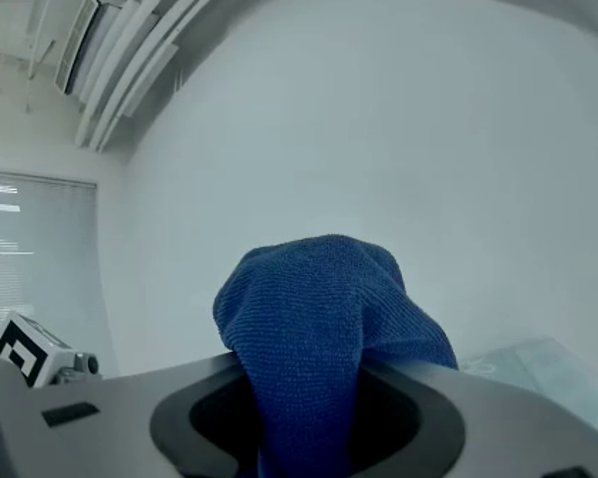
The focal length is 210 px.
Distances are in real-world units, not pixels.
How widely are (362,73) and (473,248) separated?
2.162 ft

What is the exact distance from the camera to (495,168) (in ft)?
1.388

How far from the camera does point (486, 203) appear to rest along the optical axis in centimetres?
44.0

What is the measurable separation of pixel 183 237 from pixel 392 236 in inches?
41.21

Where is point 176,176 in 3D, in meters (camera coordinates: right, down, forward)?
(-0.742, -0.377, 1.181)

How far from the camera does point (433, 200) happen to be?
1.687 feet

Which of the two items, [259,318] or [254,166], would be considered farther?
[254,166]

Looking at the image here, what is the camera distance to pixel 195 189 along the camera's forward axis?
3.480ft

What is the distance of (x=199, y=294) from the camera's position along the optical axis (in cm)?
103.4

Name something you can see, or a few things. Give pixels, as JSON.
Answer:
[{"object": "cloth", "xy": [313, 342]}]

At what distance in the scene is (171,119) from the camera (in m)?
1.296

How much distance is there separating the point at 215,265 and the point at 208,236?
149 millimetres

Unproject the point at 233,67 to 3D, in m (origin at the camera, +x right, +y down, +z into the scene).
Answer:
(-0.363, -0.934, 0.960)

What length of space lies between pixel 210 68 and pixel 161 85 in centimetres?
87.0

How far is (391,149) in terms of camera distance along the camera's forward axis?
57.2 centimetres

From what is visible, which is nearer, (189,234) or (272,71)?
(272,71)

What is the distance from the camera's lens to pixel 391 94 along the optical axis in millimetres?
563

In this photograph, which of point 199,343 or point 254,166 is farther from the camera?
point 199,343
